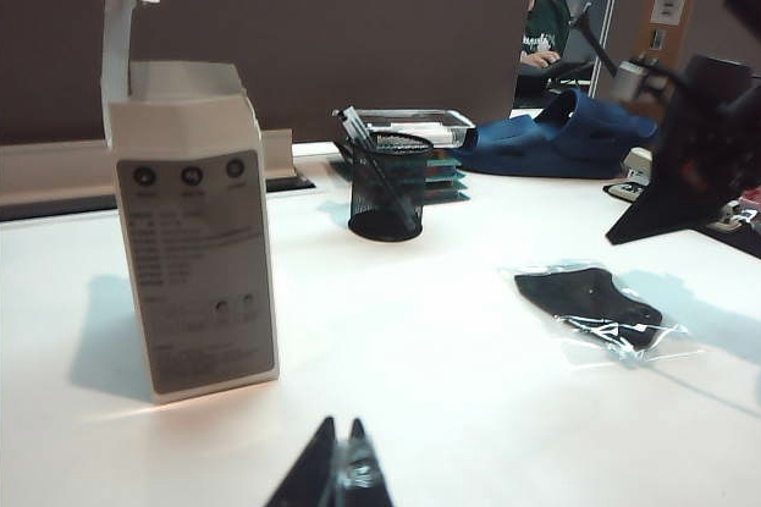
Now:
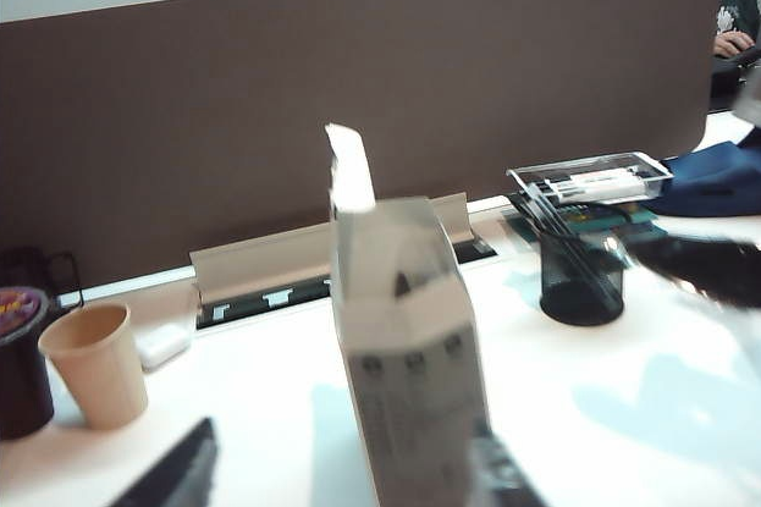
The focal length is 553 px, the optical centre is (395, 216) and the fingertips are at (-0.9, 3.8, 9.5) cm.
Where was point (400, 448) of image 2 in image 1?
[171, 277]
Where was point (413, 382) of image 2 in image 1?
[189, 201]
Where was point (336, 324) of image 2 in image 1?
[107, 126]
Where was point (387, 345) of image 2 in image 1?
[162, 155]
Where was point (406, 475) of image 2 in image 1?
[177, 308]
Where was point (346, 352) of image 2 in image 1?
[116, 159]
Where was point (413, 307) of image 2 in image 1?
[192, 112]
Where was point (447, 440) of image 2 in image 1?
[224, 272]
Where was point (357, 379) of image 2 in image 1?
[126, 192]
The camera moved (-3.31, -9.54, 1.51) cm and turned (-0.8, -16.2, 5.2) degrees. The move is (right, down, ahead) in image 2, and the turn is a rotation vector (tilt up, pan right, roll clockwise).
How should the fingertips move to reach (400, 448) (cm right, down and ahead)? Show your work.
Match in image 1: (171, 277)
Lens distortion: small
Corrected for the turn = (171, 277) rotated by (0.8, 16.2, -5.2) degrees = (344, 277)
Parallax in y = 277 - 448 = -171 px
Pixels from centre = 277 - 216 = 61 px
Depth = (focal length · move down - pixels from centre · move ahead) / parallax = (553 · (-9.54) - 61 · 1.51) / (-171) = (-5275.62 - 92.11) / (-171) = -5367.73 / (-171) = 31.4 cm
Right of the camera = (x - centre x) · depth / focal length = (400 - 395) · 31.4 / 553 = 0.3 cm
Down from the camera = (y - centre y) · depth / focal length = (448 - 216) · 31.4 / 553 = 13.2 cm
From the fingertips = (right, down, depth) - fingertips = (0.3, 13.2, 31.4) - (-0.9, 3.8, 9.5) = (1.2, 9.4, 21.9) cm
Between the fingers? no
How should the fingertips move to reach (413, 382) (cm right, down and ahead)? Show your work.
Match in image 1: (189, 201)
Lens distortion: small
Corrected for the turn = (189, 201) rotated by (0.8, 16.2, -5.2) degrees = (353, 205)
Parallax in y = 205 - 382 = -177 px
Pixels from centre = 205 - 216 = -11 px
Depth = (focal length · move down - pixels from centre · move ahead) / parallax = (553 · (-9.54) - (-11) · 1.51) / (-177) = (-5275.62 - (-16.61)) / (-177) = -5259.01 / (-177) = 29.7 cm
Right of the camera = (x - centre x) · depth / focal length = (413 - 395) · 29.7 / 553 = 1.0 cm
Down from the camera = (y - centre y) · depth / focal length = (382 - 216) · 29.7 / 553 = 8.9 cm
From the fingertips = (right, down, depth) - fingertips = (1.0, 8.9, 29.7) - (-0.9, 3.8, 9.5) = (1.9, 5.1, 20.2) cm
Between the fingers? no
